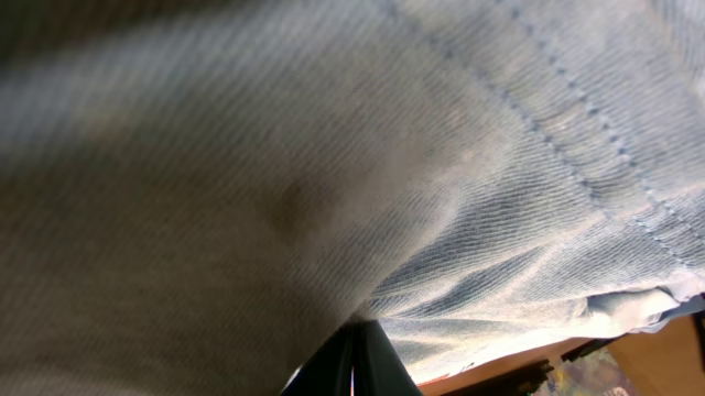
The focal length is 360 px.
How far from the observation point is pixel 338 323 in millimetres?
83
